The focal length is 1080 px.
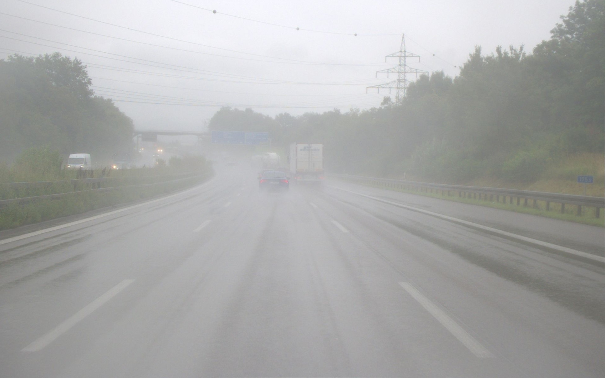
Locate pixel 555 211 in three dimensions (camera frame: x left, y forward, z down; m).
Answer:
(-8.73, 37.05, 0.88)

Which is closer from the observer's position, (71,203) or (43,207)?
(43,207)

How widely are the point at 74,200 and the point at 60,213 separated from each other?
2347 millimetres

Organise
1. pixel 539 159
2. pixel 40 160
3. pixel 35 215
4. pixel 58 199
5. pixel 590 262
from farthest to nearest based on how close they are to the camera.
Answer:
pixel 539 159 → pixel 40 160 → pixel 590 262 → pixel 58 199 → pixel 35 215

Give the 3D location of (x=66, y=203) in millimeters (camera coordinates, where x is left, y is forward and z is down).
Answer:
(7079, 32726, 568)

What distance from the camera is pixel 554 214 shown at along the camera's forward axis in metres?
35.8

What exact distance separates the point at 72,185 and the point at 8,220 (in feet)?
33.0

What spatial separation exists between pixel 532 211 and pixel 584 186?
2622mm

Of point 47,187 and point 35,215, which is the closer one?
point 35,215

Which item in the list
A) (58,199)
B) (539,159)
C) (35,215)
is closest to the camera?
(35,215)

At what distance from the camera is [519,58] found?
75970mm

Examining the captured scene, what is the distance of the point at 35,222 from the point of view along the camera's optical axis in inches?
1114

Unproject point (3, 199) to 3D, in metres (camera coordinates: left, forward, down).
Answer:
(7.37, 26.77, 0.36)

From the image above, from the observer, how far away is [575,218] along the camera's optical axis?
110 ft

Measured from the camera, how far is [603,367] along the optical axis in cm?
849

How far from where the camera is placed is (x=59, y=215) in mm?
31426

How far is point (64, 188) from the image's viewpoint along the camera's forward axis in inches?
1345

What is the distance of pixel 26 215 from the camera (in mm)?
27283

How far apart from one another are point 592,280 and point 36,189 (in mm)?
18911

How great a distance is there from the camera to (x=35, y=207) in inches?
1142

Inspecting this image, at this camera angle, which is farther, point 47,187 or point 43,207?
point 47,187

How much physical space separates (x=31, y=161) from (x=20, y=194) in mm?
13492

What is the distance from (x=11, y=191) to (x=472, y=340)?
65.0ft
